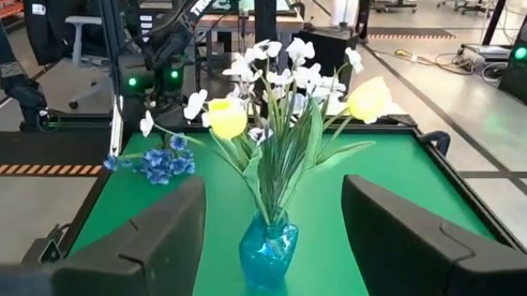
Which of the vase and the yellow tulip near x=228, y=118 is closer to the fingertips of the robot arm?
the yellow tulip
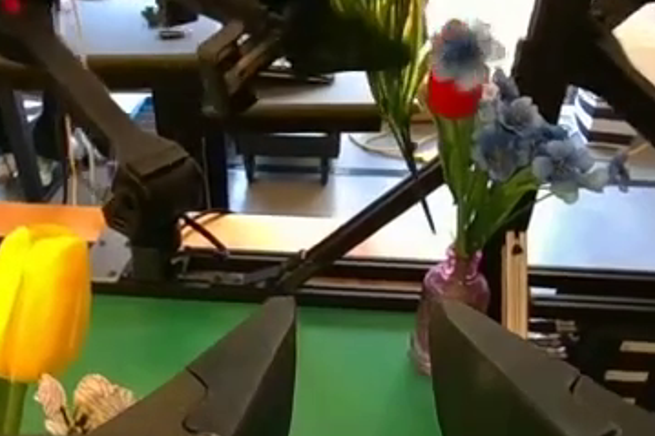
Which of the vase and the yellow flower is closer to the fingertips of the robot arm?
the yellow flower
